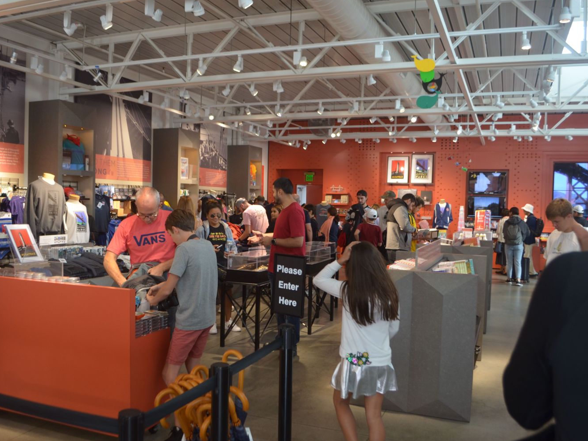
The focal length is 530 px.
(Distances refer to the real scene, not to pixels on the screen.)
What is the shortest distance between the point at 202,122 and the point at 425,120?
239 inches

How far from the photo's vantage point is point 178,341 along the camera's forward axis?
3.45 metres

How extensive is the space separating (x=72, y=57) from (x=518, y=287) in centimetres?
980

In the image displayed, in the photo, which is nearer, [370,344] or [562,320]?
[562,320]

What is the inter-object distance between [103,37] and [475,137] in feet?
40.6

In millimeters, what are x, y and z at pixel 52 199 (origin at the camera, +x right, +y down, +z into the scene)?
(-3788, -322, 8123)

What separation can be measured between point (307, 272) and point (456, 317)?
2.64 m

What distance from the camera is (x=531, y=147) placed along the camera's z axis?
53.8ft

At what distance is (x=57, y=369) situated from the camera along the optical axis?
3412 millimetres

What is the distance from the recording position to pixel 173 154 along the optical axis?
12.6 meters

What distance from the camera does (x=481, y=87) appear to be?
1007cm

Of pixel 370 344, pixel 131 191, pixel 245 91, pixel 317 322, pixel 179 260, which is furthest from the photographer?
pixel 245 91

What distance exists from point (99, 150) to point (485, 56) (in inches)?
306

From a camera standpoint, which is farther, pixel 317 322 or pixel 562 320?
pixel 317 322

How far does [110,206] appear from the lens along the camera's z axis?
10.6 m

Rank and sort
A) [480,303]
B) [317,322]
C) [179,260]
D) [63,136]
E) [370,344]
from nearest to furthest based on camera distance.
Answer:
[370,344]
[179,260]
[480,303]
[317,322]
[63,136]

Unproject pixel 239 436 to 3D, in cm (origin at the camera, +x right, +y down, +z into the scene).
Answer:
(-25, 98, 237)

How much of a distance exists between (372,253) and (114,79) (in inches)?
295

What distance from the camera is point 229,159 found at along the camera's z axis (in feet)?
54.6

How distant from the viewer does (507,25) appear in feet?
28.5

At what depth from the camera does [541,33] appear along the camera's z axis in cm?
887

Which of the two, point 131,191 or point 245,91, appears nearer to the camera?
point 131,191

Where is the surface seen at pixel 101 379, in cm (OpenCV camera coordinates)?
(-122, 101, 331)
